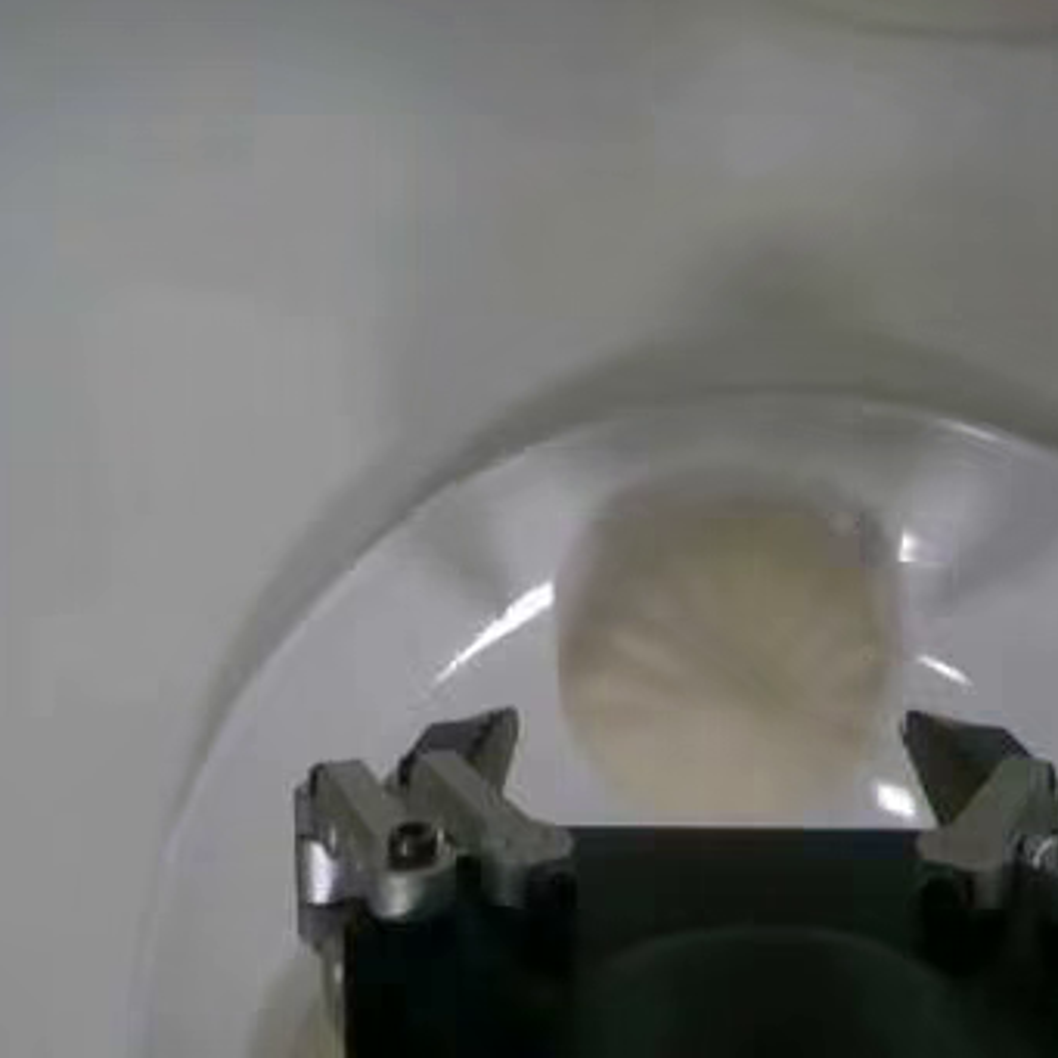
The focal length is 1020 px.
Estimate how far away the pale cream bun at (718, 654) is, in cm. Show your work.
True span ≈ 8.5 cm
Opposite edges: (560, 654), (888, 654)
Span in the image = 888 − 560 = 328 px
Depth = focal length × true span / span in the image = 1020 × 8.5 / 328 = 26.4 cm
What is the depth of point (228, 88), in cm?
28.8
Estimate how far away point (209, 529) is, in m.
0.280
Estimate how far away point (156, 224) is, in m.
0.286
